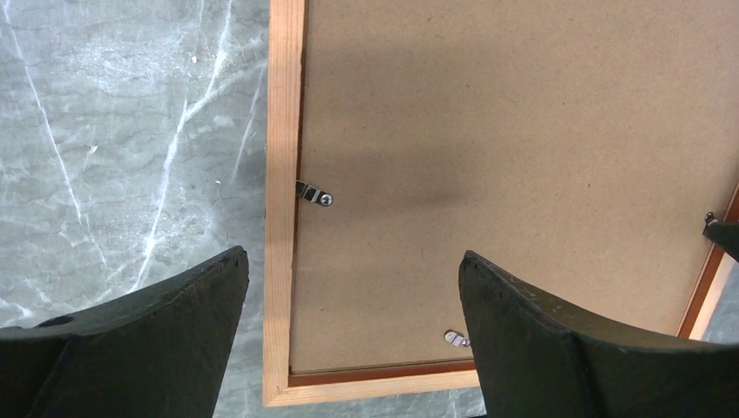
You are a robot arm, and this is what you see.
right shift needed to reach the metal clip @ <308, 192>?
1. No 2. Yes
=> 1.
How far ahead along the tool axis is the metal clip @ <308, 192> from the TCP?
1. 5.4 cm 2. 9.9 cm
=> 1.
